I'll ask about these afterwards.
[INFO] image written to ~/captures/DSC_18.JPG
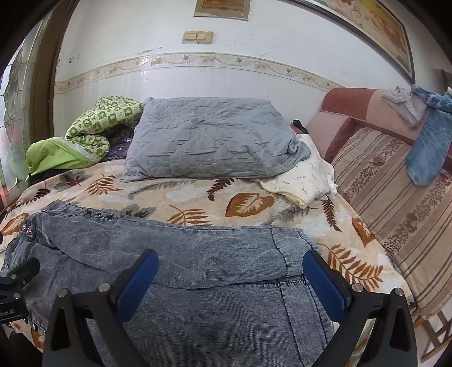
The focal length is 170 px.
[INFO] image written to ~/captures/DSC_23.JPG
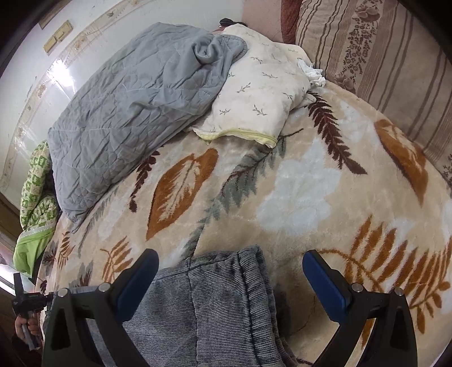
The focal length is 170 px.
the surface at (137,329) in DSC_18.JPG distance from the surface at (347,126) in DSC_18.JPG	1014 mm
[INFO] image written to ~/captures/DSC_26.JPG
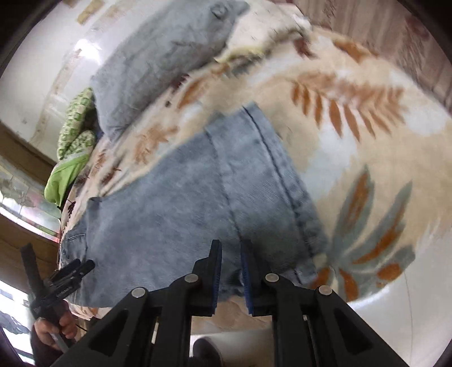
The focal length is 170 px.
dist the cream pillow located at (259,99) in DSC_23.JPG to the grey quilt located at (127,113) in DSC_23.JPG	244 mm
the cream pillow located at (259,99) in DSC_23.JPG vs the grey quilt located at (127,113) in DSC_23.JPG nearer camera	The cream pillow
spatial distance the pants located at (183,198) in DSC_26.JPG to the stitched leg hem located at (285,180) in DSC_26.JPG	100 mm
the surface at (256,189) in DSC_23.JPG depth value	205 mm
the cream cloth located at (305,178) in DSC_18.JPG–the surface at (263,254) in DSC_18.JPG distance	340 mm
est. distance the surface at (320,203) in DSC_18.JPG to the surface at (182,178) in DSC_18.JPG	469 mm
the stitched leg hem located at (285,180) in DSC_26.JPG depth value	118 mm
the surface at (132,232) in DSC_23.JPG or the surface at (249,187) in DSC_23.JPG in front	The surface at (249,187) in DSC_23.JPG
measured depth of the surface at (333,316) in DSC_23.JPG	60 mm
